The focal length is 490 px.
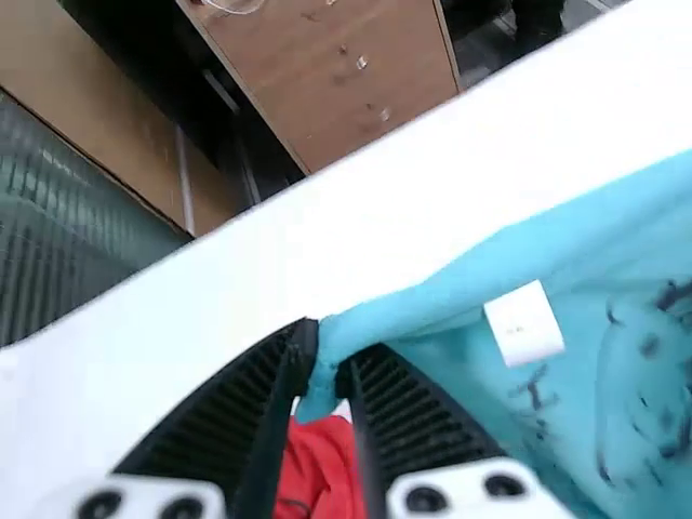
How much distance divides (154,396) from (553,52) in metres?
0.506

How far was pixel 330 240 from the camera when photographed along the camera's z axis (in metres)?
0.476

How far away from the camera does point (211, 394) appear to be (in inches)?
3.83

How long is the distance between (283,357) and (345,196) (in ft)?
1.290

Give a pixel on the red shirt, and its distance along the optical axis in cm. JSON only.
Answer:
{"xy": [314, 476], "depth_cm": 31.4}

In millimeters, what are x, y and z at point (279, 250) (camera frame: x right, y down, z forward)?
(-68, -7, 500)

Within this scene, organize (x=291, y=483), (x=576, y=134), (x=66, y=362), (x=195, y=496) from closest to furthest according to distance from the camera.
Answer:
1. (x=195, y=496)
2. (x=291, y=483)
3. (x=576, y=134)
4. (x=66, y=362)

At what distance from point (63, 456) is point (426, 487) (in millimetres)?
536

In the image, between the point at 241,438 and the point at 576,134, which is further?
the point at 576,134

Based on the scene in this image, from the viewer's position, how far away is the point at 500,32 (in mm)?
1631

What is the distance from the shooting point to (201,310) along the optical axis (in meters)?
0.506

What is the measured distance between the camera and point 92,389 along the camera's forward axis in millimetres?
519

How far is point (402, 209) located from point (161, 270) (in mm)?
293

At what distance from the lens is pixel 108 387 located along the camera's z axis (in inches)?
20.06

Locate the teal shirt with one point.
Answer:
[562, 280]

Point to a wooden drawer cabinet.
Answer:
(346,64)

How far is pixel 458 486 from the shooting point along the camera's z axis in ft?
0.239

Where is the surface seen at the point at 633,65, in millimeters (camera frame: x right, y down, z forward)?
(249, -167, 425)

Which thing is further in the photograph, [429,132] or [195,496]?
[429,132]

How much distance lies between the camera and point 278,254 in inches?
19.60
